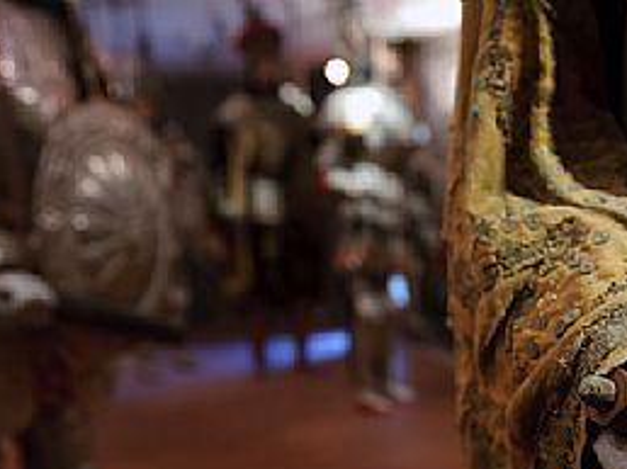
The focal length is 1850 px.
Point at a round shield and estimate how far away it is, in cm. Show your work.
Location: (105, 210)
Endpoints: (88, 103), (120, 307)
Size in pixels = sqrt((120 - 88)**2 + (307 - 103)**2) = 206 px
Actual size ~ 24.3 cm
Depth = focal length * actual size / size in pixels = 1850 * 24.3 / 206 = 218.2 cm
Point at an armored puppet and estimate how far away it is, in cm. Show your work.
Location: (268, 190)
Endpoints: (253, 10), (263, 370)
Size in pixels = sqrt((263 - 253)**2 + (370 - 10)**2) = 360 px
Actual size ~ 77.0 cm
Depth = focal length * actual size / size in pixels = 1850 * 77.0 / 360 = 395.7 cm
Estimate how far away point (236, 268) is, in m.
4.06
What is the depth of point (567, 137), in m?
1.44
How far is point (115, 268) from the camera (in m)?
2.18
